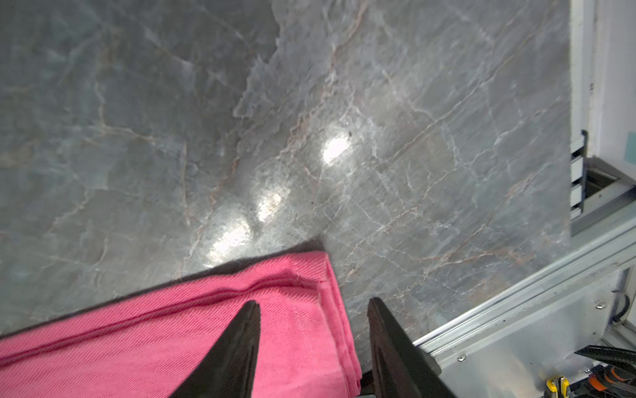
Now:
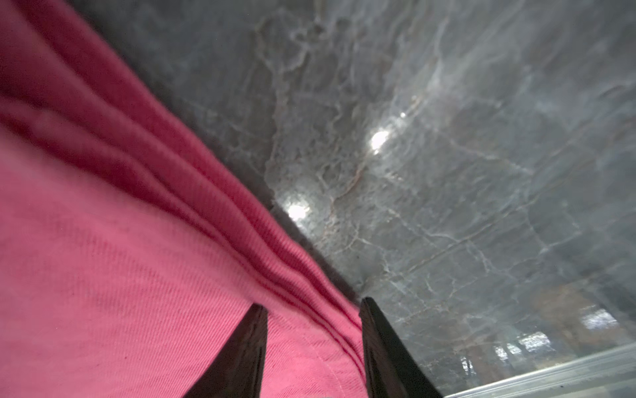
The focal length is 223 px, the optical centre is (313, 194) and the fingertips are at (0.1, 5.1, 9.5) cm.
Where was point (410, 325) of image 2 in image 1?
[389, 236]
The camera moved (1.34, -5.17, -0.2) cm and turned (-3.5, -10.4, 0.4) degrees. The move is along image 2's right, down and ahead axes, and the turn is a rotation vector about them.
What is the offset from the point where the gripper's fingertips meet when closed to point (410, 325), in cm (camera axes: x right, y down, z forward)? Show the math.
In image 1: (389, 236)
Lens distortion: small
Corrected for the turn = (389, 236) rotated by (3.5, 10.4, -0.4) degrees = (437, 224)
Disparity in y = 224 − 325 = -101 px
Pixels from centre = 224 − 194 = 30 px
Depth = (focal length × move down − pixels from centre × move ahead) / disparity = (223 × (-5.17) − 30 × (-0.2)) / (-101) = (-1152.91 − (-6)) / (-101) = -1146.91 / (-101) = 11.4 cm
Right of the camera ≈ 4.9 cm
Down from the camera ≈ 6.3 cm
From the fingertips = (right, down, depth) − fingertips = (4.9, 6.3, 11.4) − (0.1, 5.1, 9.5) = (4.8, 1.2, 1.9) cm
Would the fingertips close on that exact spot? maybe
